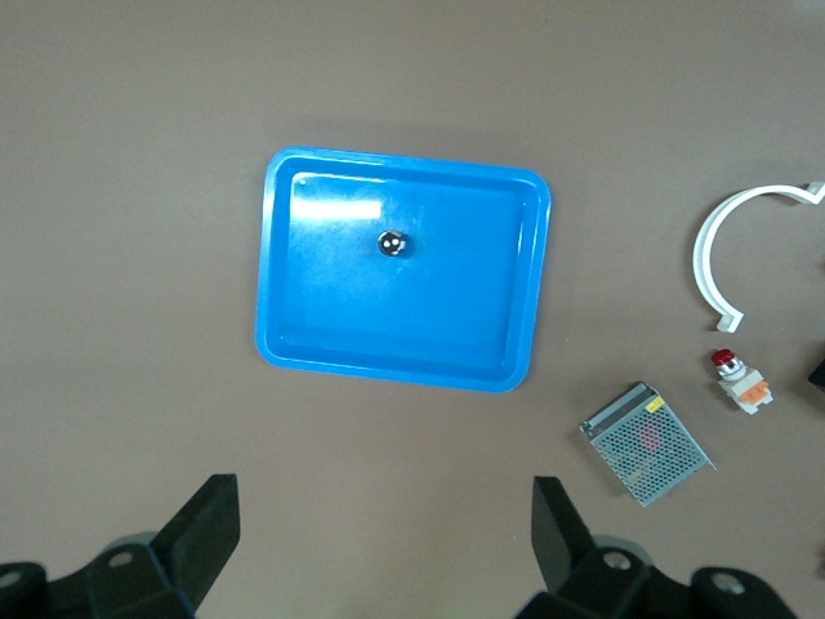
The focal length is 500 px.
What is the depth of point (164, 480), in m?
0.668
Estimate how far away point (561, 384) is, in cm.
63.1
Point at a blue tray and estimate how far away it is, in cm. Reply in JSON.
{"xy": [402, 263], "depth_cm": 61.8}
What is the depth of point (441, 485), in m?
0.654
